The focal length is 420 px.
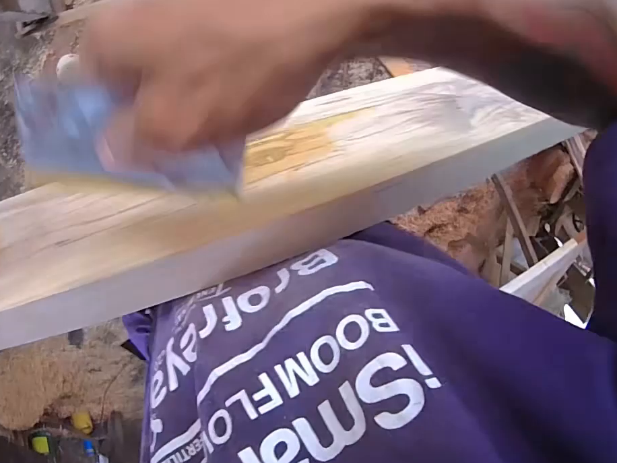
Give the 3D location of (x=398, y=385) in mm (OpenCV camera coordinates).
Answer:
(43, 71, 179)

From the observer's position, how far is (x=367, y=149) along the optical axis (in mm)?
323

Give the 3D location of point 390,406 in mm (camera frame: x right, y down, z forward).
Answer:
(39, 79, 175)

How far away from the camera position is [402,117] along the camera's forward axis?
0.355 m

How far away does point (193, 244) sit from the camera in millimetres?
270

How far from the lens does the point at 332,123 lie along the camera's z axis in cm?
35.1

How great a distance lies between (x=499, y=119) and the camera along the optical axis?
1.153ft

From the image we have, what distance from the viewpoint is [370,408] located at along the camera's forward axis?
0.590 feet

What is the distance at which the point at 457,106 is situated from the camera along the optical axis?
36.7 cm

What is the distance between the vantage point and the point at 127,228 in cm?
26.9

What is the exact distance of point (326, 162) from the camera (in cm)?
31.2
